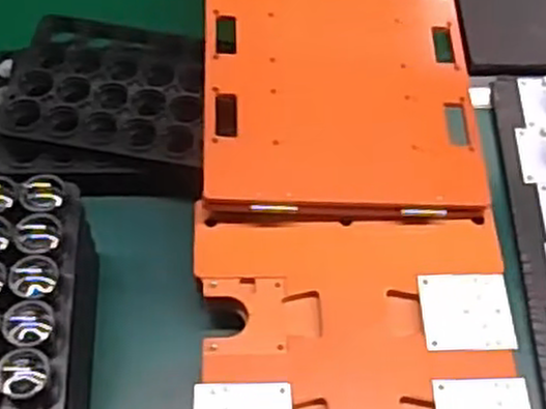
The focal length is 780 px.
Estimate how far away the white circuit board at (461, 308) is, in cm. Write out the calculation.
Edges: (420, 314), (511, 314)
Actual size: about 4.8 cm
Apparent size = 511 - 420 = 91 px
Depth = focal length * actual size / apparent size = 780 * 4.8 / 91 = 41.1 cm
